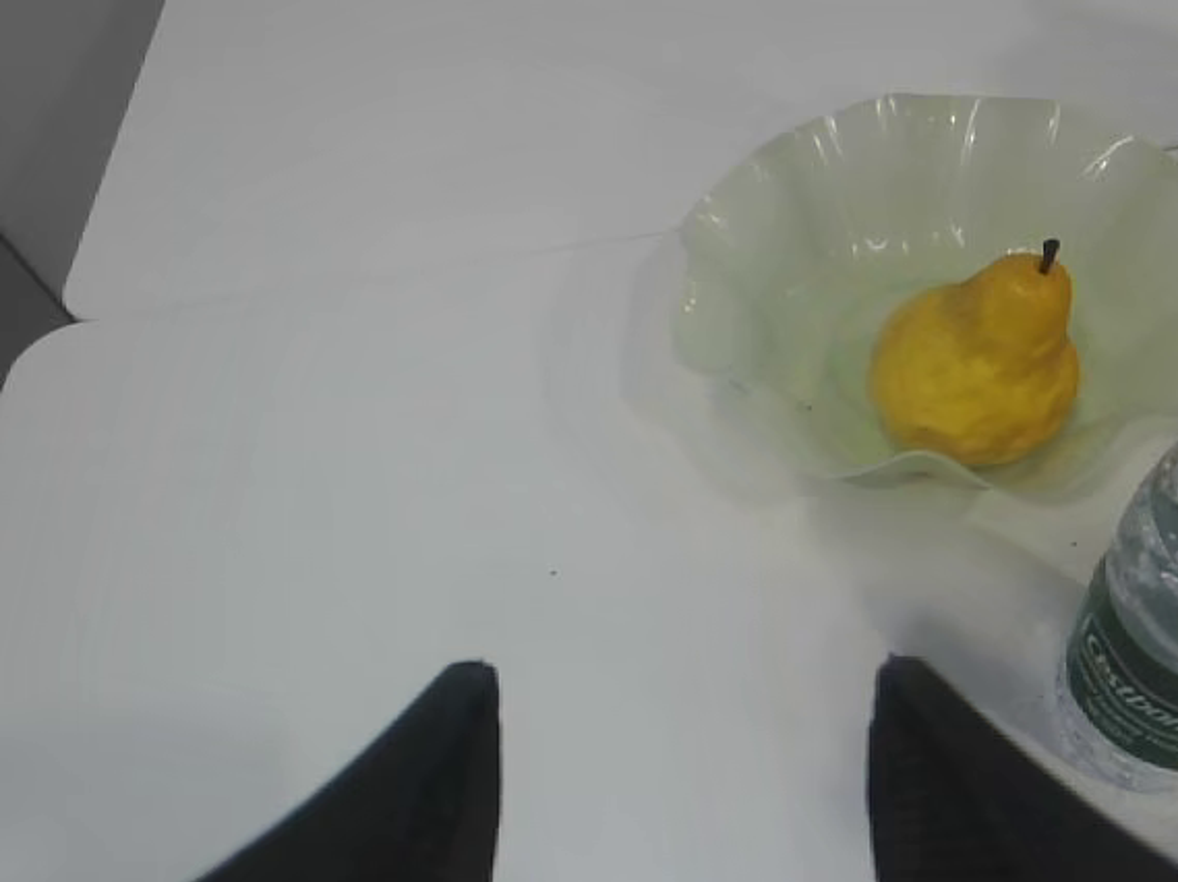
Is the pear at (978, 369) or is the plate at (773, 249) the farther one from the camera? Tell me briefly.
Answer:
The plate is more distant.
